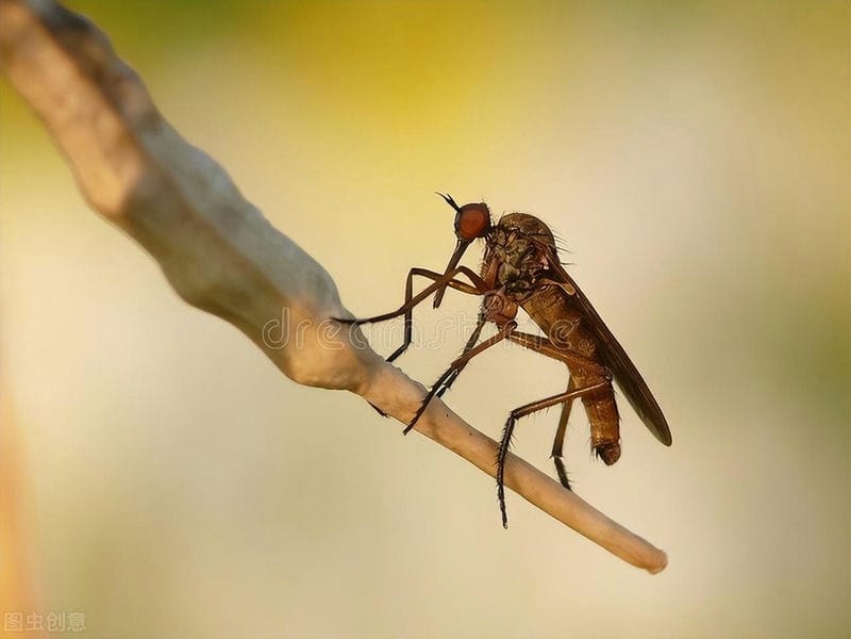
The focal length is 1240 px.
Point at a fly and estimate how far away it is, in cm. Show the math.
Location: (557, 318)
Opposite edges: (439, 194), (663, 443)
Span in the image = sqrt((663 - 439)**2 + (443 - 194)**2) = 335 px
Actual span ~ 1.1 cm
Distance = focal length * actual span / span in the image = 1240 * 1.1 / 335 = 4.1 cm
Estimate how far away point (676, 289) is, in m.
0.05
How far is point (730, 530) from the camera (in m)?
0.05
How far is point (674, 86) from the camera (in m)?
0.05
